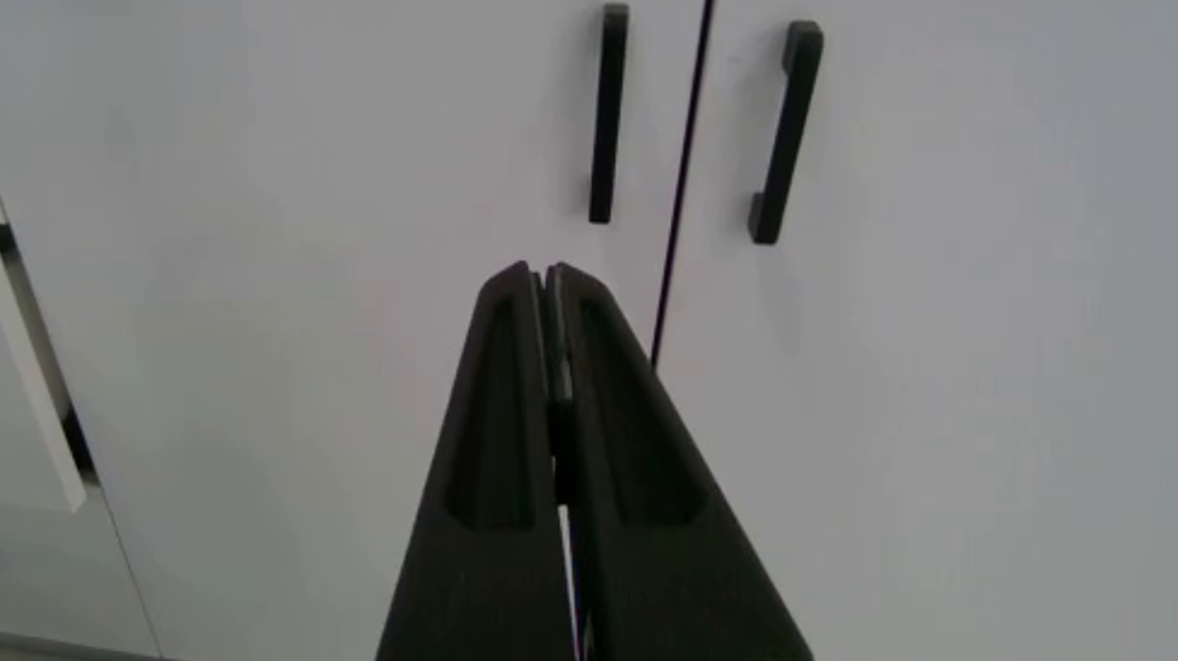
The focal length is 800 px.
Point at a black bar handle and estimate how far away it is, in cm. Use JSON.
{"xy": [807, 39], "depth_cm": 36.2}
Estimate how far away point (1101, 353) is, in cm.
45.6
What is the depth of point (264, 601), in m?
0.667
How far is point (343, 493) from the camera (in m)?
0.583
